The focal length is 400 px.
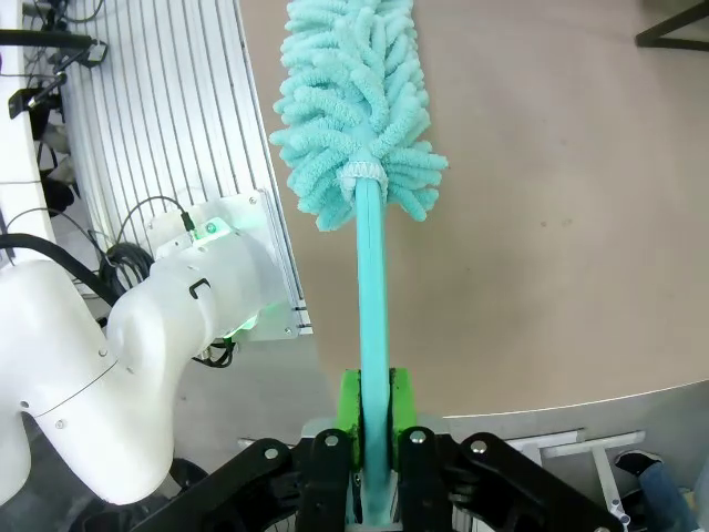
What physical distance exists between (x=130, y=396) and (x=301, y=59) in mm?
330

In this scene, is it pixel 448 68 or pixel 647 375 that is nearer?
pixel 448 68

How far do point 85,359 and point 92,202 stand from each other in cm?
50.0

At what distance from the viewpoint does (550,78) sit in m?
0.311

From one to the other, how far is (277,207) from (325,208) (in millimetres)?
428

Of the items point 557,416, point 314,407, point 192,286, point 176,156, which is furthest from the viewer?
point 314,407

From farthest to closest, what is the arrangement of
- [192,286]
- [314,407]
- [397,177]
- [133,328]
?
[314,407], [192,286], [133,328], [397,177]

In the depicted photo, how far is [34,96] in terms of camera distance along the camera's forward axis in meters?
0.514

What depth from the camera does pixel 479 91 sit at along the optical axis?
33.3cm

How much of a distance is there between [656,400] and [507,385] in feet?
4.549

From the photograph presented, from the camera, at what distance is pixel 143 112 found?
22.44 inches

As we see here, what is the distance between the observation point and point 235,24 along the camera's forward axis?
0.491m

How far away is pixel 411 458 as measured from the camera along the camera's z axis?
3.68 inches

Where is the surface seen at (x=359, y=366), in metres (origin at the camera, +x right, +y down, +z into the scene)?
(0.008, 0.108, 0.465)

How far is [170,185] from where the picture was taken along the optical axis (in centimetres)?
60.4

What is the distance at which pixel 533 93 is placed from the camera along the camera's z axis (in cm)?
32.0

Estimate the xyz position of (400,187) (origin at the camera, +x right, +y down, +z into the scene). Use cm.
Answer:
(1.9, -3.4, 15.5)

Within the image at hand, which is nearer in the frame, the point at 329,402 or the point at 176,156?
the point at 176,156

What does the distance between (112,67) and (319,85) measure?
649mm

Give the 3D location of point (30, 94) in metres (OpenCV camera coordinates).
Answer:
(-0.604, -0.337, 0.514)

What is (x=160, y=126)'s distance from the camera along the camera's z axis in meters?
0.572

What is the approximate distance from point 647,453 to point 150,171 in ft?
6.762

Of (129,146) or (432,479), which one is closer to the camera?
(432,479)
